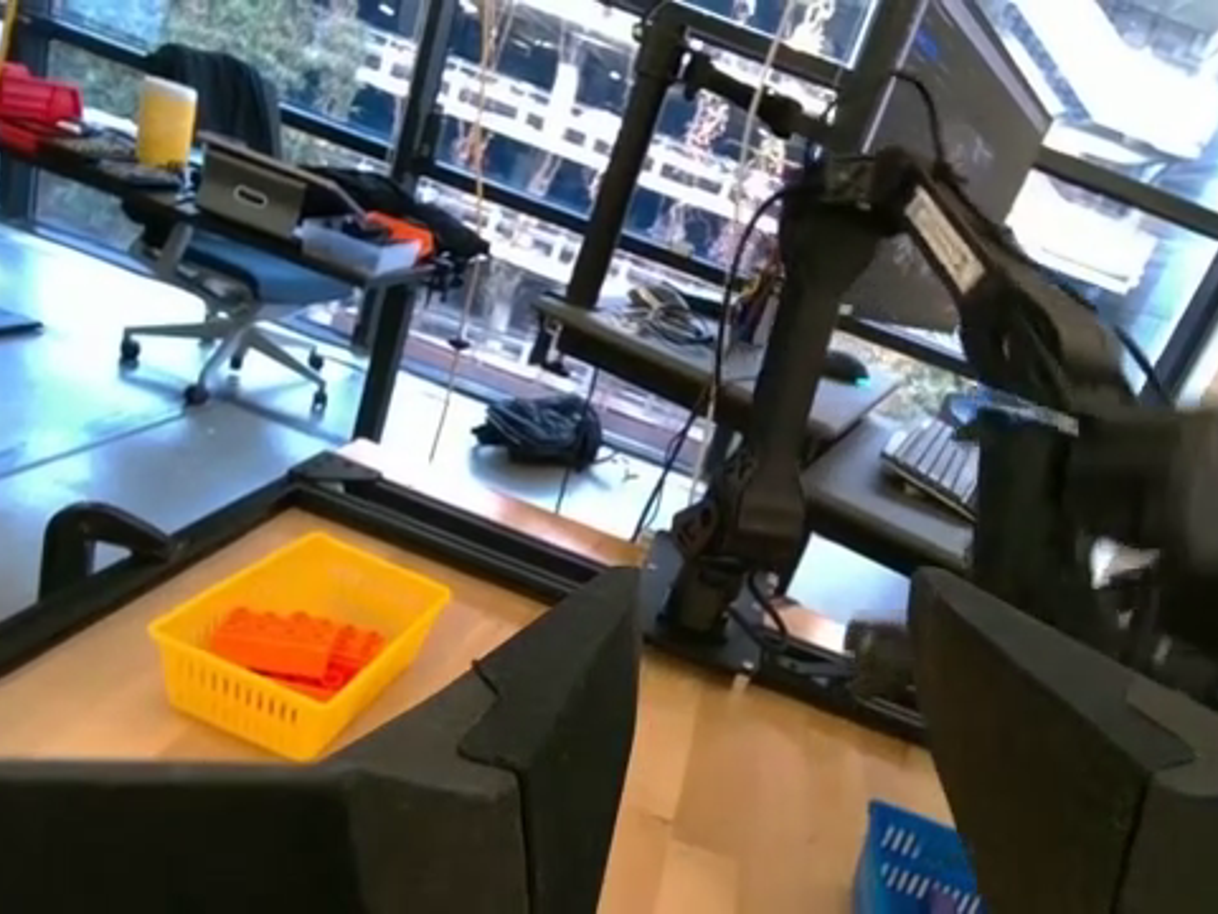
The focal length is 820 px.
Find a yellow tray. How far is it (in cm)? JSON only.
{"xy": [323, 580], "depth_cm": 58.7}
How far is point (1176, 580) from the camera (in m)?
0.382
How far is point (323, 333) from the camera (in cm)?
348.6
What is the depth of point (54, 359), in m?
2.726
